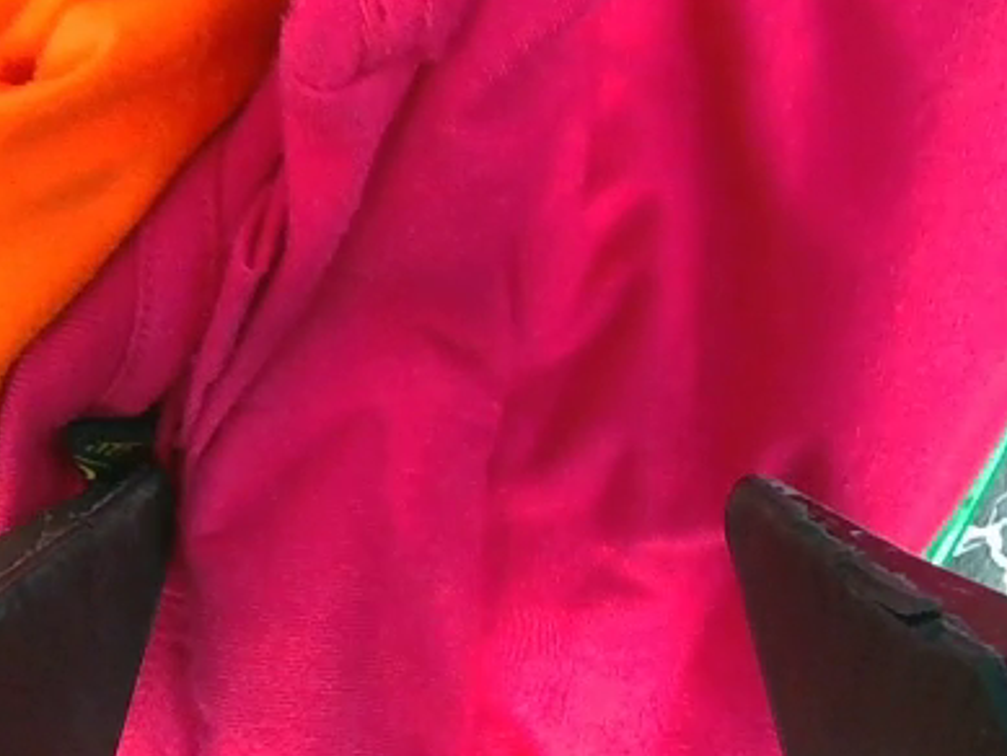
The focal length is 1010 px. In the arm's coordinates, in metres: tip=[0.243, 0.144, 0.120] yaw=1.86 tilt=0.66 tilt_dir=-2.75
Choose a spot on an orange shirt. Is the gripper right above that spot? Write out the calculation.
Orange shirt: pixel (68, 71)
Spot straight below the gripper: (448, 487)
Gap right in the image ≈ -0.039 m
Gap up in the image ≈ 0.059 m
Image right, in the arm's axes = (cos(yaw), sin(yaw)) = (cos(1.86), sin(1.86)) = (-0.285, 0.958)
Image up, in the arm's axes = (-sin(yaw), cos(yaw)) = (-0.958, -0.285)
Move = gap right · image right + gap up · image up = -0.039 · (-0.285, 0.958) + 0.059 · (-0.958, -0.285) = (-0.045, -0.054) m
Goal = tip + move = (0.243, 0.144) + (-0.045, -0.054) = (0.198, 0.090) m
Distance to move = √((-0.045)² + (-0.054)²) = 0.070 m
Lined up (within 0.02 m)? 0.070 ≥ 0.02, so no
